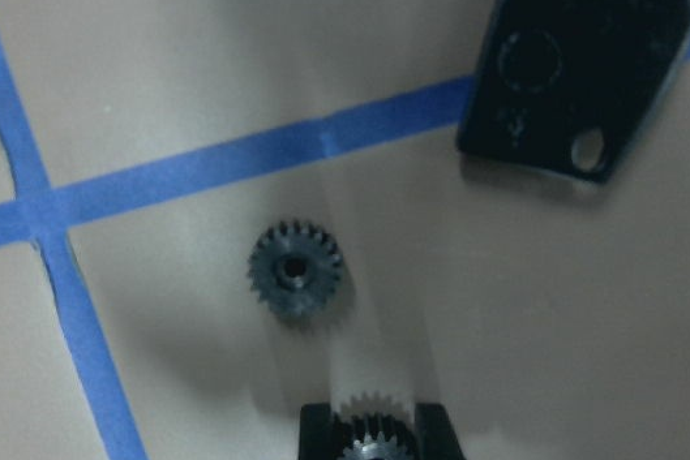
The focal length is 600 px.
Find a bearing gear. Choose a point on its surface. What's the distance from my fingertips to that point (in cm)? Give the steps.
Where the fingertips would meet: pixel (372, 442), depth ≈ 16.0 cm
Bearing gear: pixel (294, 261), depth ≈ 14.0 cm
Ahead = object depth - fingertip depth = 14.0 - 16.0 = -2.0 cm
Right of the fingertips ≈ -2.0 cm
Down from the fingertips ≈ -4.9 cm
Straight-line distance = √(ahead² + right² + down²) = √((-2.0)² + (-2.0)² + (-4.9)²) = 5.7 cm
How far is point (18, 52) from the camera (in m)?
0.14
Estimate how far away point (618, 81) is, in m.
0.13
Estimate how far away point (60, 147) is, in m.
0.14
